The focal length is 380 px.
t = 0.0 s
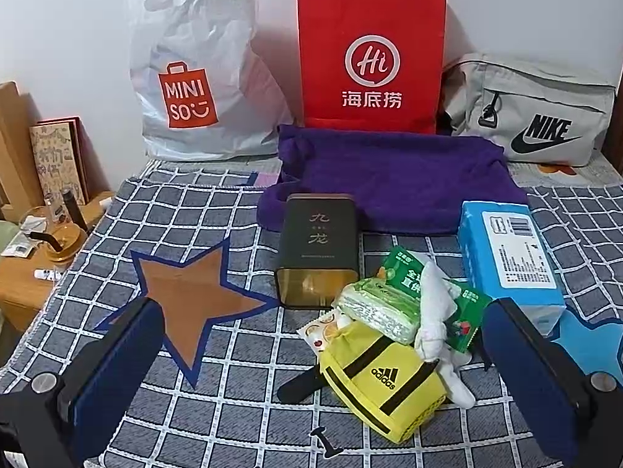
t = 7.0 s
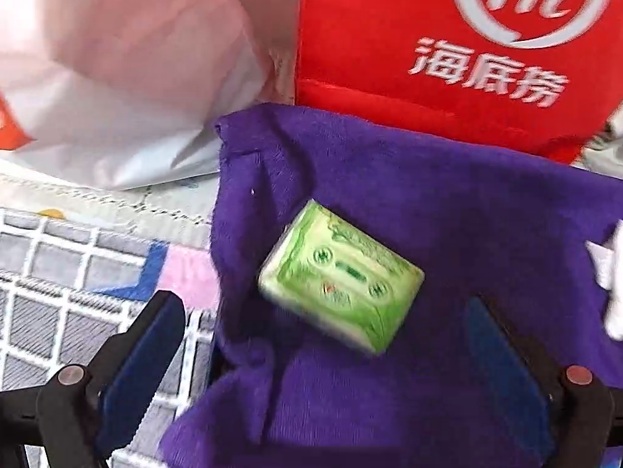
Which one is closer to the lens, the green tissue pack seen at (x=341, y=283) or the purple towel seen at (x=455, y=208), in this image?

green tissue pack

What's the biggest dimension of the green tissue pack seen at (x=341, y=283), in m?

0.08

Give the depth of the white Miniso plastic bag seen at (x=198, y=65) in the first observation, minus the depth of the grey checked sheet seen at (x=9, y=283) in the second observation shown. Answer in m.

0.31

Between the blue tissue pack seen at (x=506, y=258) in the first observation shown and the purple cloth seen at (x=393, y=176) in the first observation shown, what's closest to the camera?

blue tissue pack

